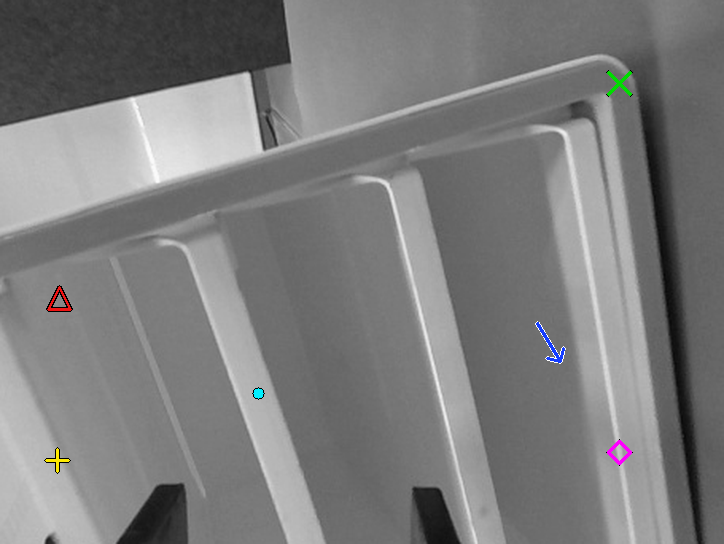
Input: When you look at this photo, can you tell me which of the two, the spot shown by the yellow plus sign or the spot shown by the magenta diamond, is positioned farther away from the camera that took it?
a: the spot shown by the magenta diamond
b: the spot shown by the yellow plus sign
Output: a
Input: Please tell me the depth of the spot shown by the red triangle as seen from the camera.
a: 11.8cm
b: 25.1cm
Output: b
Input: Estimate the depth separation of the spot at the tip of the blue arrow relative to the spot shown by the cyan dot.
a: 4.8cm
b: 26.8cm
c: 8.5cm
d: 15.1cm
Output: c
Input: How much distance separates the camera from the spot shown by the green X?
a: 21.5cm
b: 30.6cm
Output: a
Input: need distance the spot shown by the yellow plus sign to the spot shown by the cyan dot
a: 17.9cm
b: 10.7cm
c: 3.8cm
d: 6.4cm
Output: d
